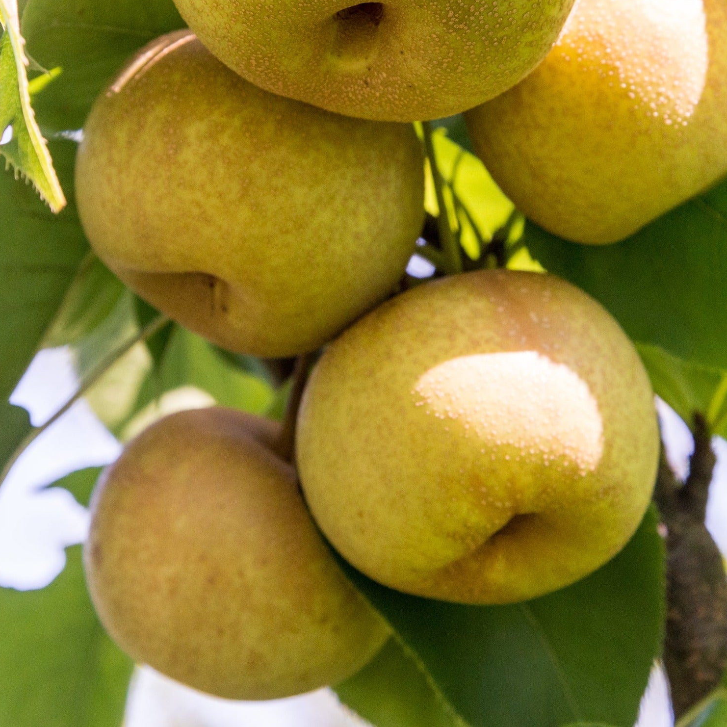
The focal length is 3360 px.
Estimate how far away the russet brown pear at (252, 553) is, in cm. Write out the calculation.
Opposite edges: (155, 422), (298, 694)
Real size ≈ 6.3 cm
Size in pixels = √((298 - 155)² + (694 - 422)²) = 307 px
Depth = focal length · real size / size in pixels = 3360 · 6.3 / 307 = 69.0 cm
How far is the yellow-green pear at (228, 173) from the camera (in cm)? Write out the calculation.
Opposite edges: (83, 134), (403, 272)
Real size ≈ 6.8 cm
Size in pixels = √((403 - 83)² + (272 - 134)²) = 348 px
Depth = focal length · real size / size in pixels = 3360 · 6.8 / 348 = 65.7 cm
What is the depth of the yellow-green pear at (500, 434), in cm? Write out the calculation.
Opposite edges: (295, 434), (659, 437)
Real size ≈ 7.1 cm
Size in pixels = √((659 - 295)² + (437 - 434)²) = 364 px
Depth = focal length · real size / size in pixels = 3360 · 7.1 / 364 = 65.5 cm
